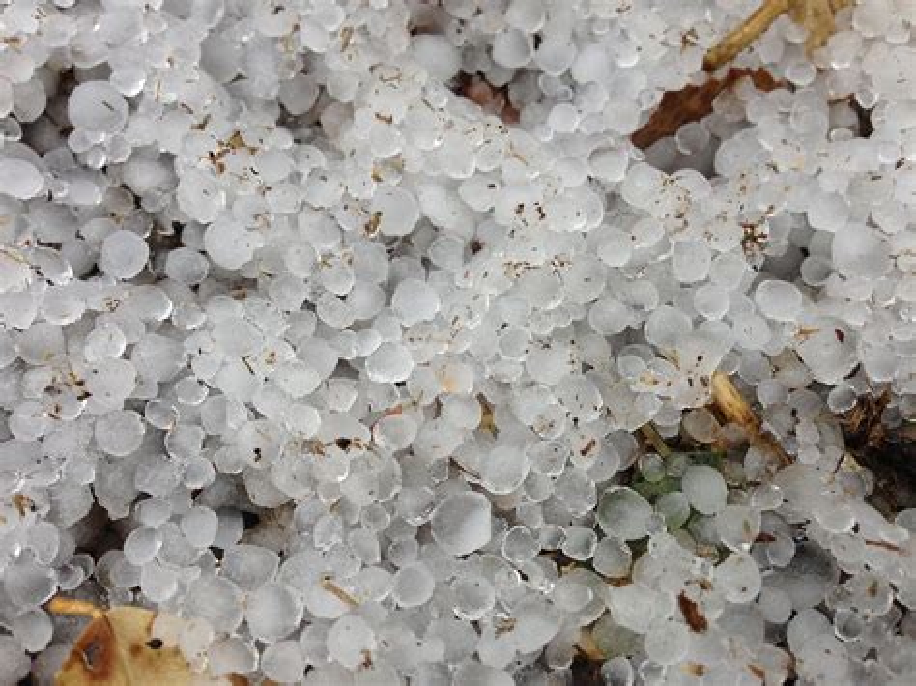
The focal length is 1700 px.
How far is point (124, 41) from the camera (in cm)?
24.0
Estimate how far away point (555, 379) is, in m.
0.226
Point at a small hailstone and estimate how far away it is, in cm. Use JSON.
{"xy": [462, 522], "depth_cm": 21.9}
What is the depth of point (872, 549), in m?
0.215
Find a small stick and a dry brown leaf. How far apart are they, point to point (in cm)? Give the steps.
Small stick: at (743, 414), depth ≈ 23.0 cm
Dry brown leaf: at (694, 105), depth ≈ 25.5 cm
Gap in the image plane ≈ 4.5 cm
Depth gap = 25.5 − 23.0 = 2.5 cm
Straight-line distance = √(gap in the image plane² + depth gap²) = √(4.5² + 2.5²) = 5.1 cm
